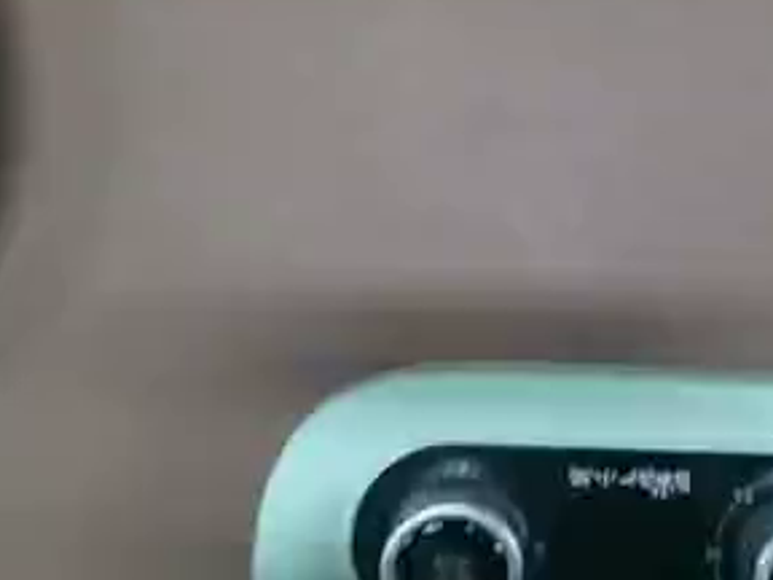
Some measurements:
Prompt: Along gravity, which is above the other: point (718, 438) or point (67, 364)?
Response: Point (718, 438) is higher.

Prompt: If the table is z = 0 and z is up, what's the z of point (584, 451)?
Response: It's 5.4 centimetres up.

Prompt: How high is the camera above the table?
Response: The camera is at 30.1 centimetres.

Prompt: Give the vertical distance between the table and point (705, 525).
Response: Its height is 5.4 centimetres.

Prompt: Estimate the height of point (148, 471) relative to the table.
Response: Its height is 0.0 centimetres.

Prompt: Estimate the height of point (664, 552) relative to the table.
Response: It's 5.4 centimetres up.

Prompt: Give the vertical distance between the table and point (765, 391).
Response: It's 5.3 centimetres up.

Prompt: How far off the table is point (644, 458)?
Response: It's 5.4 centimetres up.

